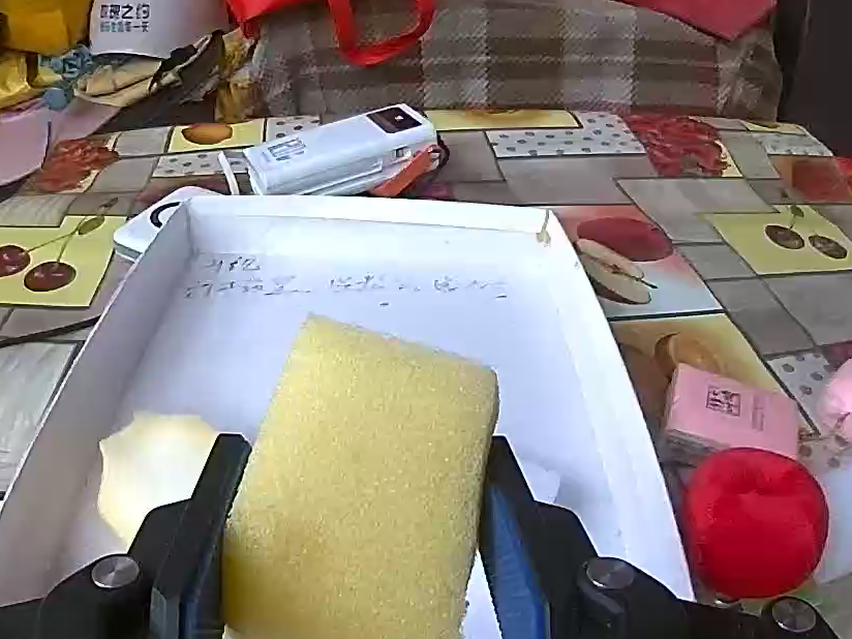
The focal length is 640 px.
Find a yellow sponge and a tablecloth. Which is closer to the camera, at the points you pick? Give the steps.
Yellow sponge: pixel (360, 507), depth ≈ 9.4 cm
Tablecloth: pixel (761, 236), depth ≈ 46.3 cm
Compare the depths: 9.4 < 46.3
Closer to the camera: yellow sponge
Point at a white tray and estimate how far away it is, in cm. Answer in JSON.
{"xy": [615, 371], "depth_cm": 27.7}
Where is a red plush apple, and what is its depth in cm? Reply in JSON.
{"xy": [756, 523], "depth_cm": 19.2}
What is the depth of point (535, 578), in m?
0.08
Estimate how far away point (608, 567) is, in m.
0.08
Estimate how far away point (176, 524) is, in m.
0.09
